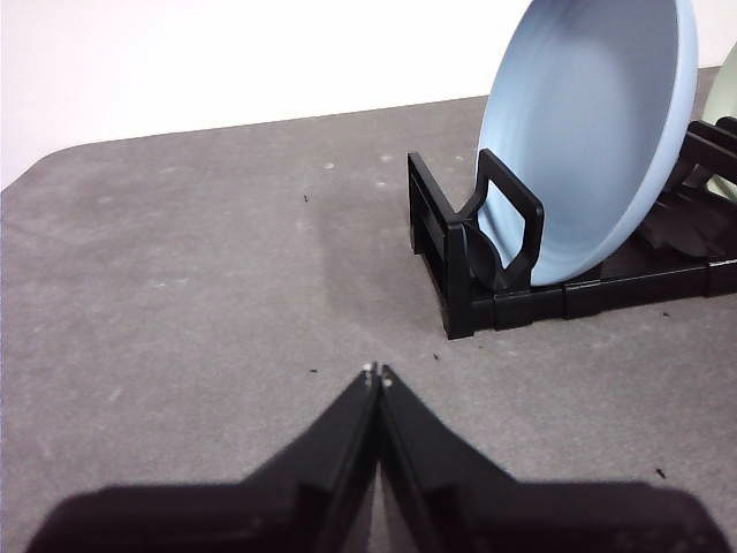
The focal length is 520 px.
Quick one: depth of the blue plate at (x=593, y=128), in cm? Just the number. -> 32
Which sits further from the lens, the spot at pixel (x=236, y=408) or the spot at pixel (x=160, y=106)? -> spot at pixel (x=160, y=106)
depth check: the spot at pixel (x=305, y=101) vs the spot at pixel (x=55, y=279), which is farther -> spot at pixel (x=305, y=101)
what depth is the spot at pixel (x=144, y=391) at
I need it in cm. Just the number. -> 30
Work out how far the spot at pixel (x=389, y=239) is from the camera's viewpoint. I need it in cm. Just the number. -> 43
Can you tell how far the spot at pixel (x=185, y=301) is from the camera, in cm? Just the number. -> 38
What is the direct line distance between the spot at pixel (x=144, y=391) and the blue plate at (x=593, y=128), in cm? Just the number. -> 31
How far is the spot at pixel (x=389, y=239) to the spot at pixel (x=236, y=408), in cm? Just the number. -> 20
